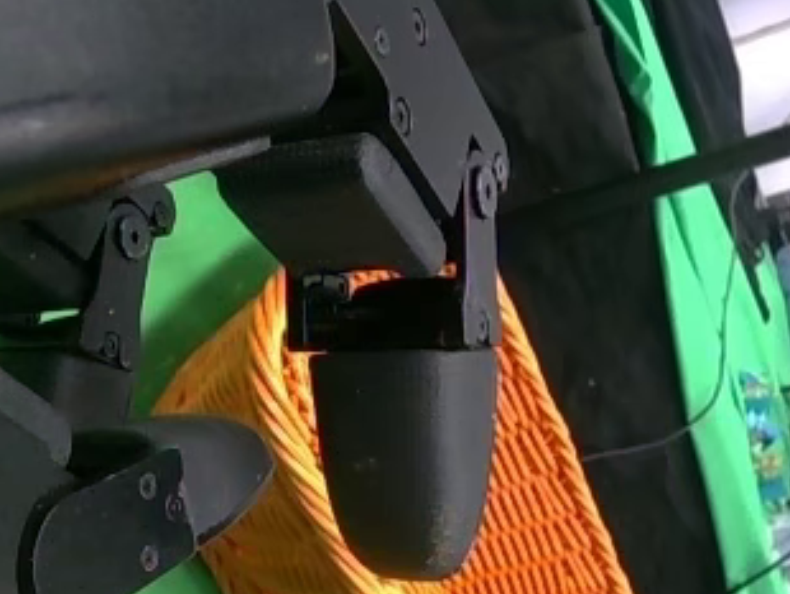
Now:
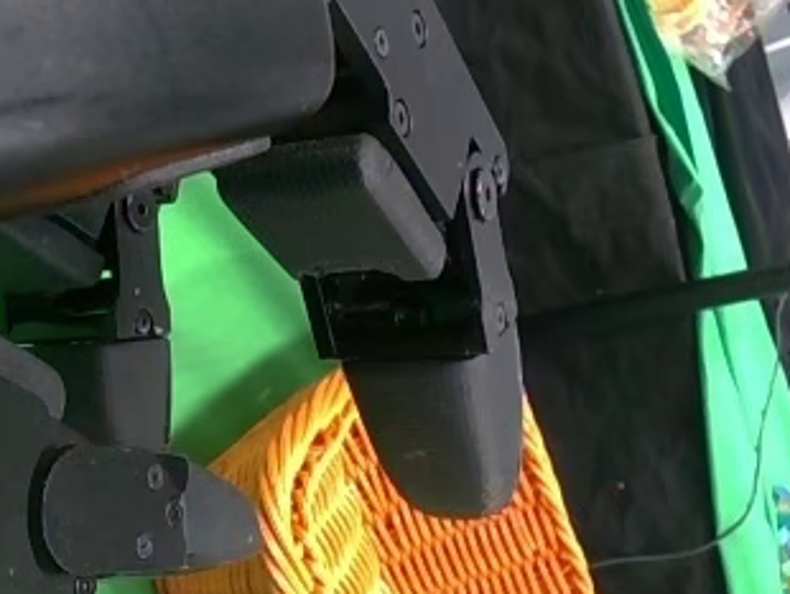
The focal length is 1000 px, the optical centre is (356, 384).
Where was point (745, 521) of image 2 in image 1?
[714, 405]
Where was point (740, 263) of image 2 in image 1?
[690, 148]
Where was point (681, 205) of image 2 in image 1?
[630, 95]
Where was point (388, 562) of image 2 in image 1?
hidden
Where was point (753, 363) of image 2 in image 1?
[710, 250]
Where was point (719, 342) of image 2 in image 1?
[677, 229]
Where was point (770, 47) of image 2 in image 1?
out of view
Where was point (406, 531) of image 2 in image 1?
hidden
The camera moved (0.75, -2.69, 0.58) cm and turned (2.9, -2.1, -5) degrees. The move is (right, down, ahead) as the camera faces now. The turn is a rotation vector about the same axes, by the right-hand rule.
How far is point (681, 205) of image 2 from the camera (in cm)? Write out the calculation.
Match in image 1: (630, 95)
Lens distortion: small
Without the rotation = (630, 95) rotated by (-2.9, 2.1, 5) degrees = (688, 173)
Parallax in y = 173 - 205 = -32 px
Pixels from centre = 173 - 384 = -211 px
Depth = (focal length * move down - pixels from centre * move ahead) / parallax = (1000 * (-2.69) - (-211) * 0.58) / (-32) = (-2690 - (-122.38)) / (-32) = -2567.62 / (-32) = 80.2 cm
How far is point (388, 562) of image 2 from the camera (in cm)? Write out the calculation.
Match in image 1: hidden, so can't triangulate
Depth ≈ 45.7 cm
